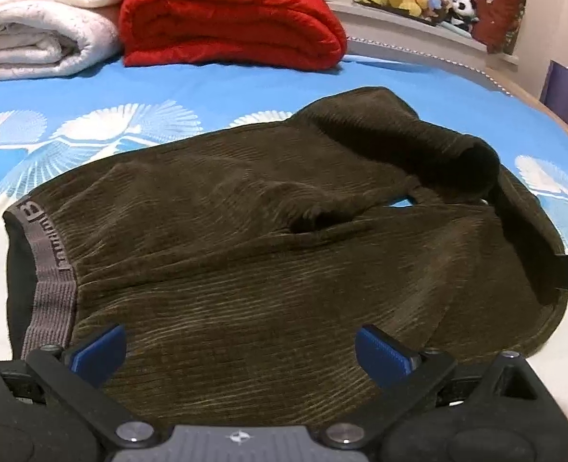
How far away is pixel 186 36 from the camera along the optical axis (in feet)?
2.62

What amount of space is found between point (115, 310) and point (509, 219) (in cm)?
51.5

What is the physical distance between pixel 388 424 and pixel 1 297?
1.255ft

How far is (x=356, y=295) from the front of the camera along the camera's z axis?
13.44 inches

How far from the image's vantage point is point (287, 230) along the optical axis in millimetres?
383

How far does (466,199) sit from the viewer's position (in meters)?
0.50

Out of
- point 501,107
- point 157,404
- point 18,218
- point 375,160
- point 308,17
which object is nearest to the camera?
point 157,404

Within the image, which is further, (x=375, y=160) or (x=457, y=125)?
(x=457, y=125)

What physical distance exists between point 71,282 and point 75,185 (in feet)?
0.53

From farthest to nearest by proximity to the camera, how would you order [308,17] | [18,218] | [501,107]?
[501,107] > [308,17] > [18,218]

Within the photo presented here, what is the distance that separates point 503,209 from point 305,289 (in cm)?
34.6

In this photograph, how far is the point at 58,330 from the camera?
0.26 m

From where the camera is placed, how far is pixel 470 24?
53.12 inches

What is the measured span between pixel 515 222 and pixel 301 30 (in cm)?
66.9

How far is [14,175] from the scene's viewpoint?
43.2 centimetres

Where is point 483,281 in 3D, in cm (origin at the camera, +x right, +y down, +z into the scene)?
(23.5, 5.6, 36.8)

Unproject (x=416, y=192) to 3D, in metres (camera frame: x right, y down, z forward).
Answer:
(0.193, -0.057, 0.493)

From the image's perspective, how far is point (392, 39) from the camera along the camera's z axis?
127.5cm

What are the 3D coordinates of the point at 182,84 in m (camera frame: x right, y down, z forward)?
(-0.222, -0.332, 0.731)

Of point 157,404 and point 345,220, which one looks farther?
point 345,220

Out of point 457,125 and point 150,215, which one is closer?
point 150,215

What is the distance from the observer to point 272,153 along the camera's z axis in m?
0.53

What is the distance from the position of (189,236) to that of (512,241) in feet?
1.42
